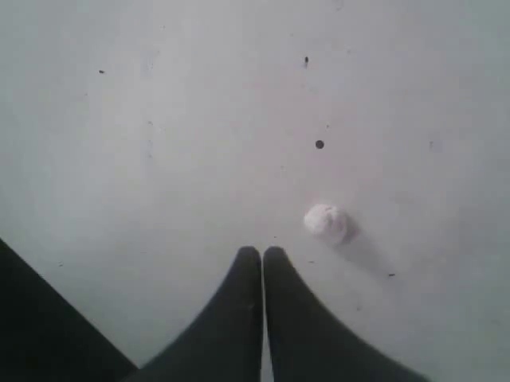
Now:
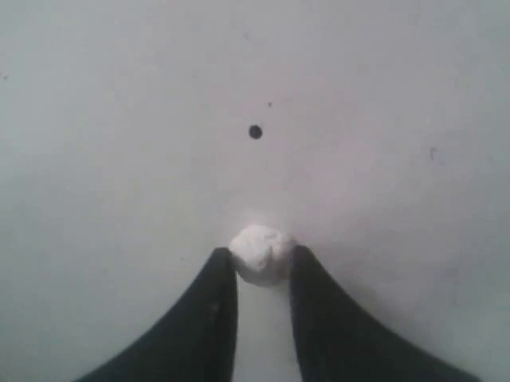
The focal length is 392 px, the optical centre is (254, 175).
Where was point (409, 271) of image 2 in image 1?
[423, 230]
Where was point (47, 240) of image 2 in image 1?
[177, 239]
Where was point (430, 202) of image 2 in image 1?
[428, 180]
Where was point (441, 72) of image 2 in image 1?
[420, 102]
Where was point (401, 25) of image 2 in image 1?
[393, 79]
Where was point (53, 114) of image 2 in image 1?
[188, 152]
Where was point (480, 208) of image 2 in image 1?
[460, 180]
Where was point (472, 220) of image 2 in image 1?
[457, 189]
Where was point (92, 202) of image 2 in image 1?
[210, 207]
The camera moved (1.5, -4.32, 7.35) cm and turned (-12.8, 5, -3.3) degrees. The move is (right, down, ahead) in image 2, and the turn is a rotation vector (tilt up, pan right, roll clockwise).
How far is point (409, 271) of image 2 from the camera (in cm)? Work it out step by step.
Same point in image 1: (423, 230)
Lens distortion: small
Without the rotation = (423, 230) rotated by (12.8, -5, 3.3) degrees = (382, 150)
Parallax in y = 150 - 271 = -121 px
Pixels from centre = 150 - 175 = -25 px
Depth = (focal length * move down - pixels from centre * move ahead) / parallax = (392 * (-4.32) - (-25) * 7.35) / (-121) = (-1693.44 - (-183.75)) / (-121) = -1509.69 / (-121) = 12.5 cm
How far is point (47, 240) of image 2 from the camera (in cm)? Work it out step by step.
Same point in image 1: (177, 239)
Lens distortion: small
Without the rotation = (177, 239) rotated by (12.8, -5, 3.3) degrees = (141, 146)
Parallax in x = 141 - 47 = 94 px
Pixels from centre = 141 - 254 = -113 px
Depth = (focal length * move right - pixels from centre * move ahead) / parallax = (392 * 1.5 - (-113) * 7.35) / 94 = (588 - (-830.55)) / 94 = 1418.55 / 94 = 15.1 cm
